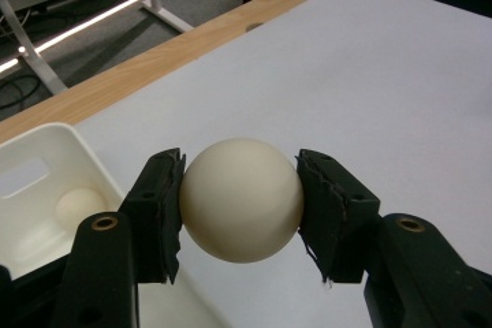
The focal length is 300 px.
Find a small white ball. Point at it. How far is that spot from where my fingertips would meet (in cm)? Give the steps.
Where the fingertips would meet: pixel (237, 184), depth ≈ 11.4 cm
Small white ball: pixel (79, 204), depth ≈ 24.3 cm
Ahead = object depth − fingertip depth = 24.3 − 11.4 = 12.9 cm
Right of the fingertips ≈ -11.8 cm
Down from the fingertips ≈ 2.5 cm
Distance = √(ahead² + right² + down²) = √(12.9² + (-11.8)² + 2.5²) = 17.7 cm
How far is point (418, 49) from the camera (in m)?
0.42
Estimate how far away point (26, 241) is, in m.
0.25
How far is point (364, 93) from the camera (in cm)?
36.8
